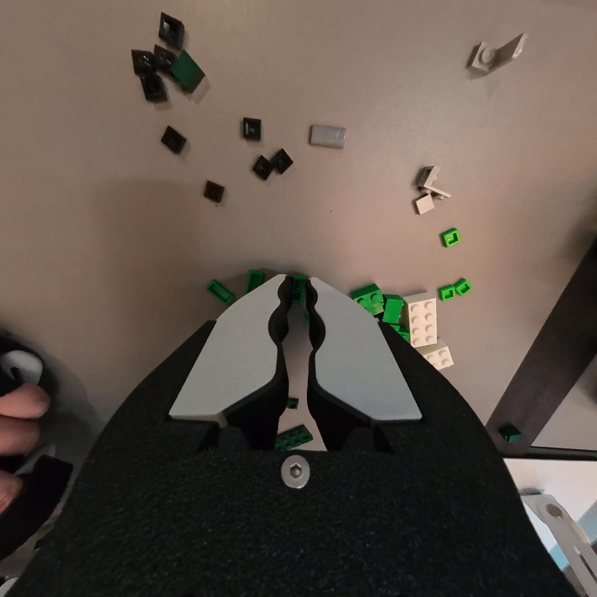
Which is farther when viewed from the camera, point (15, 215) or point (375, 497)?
point (15, 215)

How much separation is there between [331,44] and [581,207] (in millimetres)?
153

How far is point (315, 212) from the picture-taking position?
135 mm

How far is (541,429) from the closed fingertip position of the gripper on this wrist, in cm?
23.7

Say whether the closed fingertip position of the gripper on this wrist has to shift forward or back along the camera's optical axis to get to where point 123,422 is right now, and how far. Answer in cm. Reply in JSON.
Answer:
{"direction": "back", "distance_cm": 8.2}

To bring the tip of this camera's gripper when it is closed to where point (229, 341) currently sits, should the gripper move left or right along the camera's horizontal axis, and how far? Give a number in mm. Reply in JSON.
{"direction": "left", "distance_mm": 24}

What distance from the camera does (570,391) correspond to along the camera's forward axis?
188mm

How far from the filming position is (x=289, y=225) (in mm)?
137

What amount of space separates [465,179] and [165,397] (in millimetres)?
162

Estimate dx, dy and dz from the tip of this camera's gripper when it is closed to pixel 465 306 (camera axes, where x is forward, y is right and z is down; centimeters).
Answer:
(1.5, 10.5, 1.5)

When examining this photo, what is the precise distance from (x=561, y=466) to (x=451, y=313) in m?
0.19

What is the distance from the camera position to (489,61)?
10.6 cm

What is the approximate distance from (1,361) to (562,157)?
12.97 inches

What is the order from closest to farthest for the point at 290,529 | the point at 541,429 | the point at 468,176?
the point at 290,529, the point at 468,176, the point at 541,429

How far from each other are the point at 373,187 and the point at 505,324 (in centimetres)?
12.7

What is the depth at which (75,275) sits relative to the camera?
14.7 centimetres

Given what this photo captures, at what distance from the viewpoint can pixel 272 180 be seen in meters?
0.13

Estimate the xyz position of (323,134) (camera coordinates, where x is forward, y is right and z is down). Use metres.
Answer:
(0.118, 0.012, -0.077)

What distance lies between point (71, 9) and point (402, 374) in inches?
7.40

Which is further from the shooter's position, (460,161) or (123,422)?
(460,161)

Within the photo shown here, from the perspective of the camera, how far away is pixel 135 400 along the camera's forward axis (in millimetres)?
66

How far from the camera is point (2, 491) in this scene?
12.8 cm

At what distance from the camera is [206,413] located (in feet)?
0.21

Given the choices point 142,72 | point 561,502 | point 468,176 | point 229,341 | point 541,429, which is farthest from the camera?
point 561,502

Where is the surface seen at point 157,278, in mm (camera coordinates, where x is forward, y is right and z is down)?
(149, -84, -12)

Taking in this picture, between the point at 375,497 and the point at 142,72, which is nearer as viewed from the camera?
the point at 375,497

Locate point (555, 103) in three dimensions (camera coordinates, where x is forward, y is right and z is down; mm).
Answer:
(116, 119, -90)
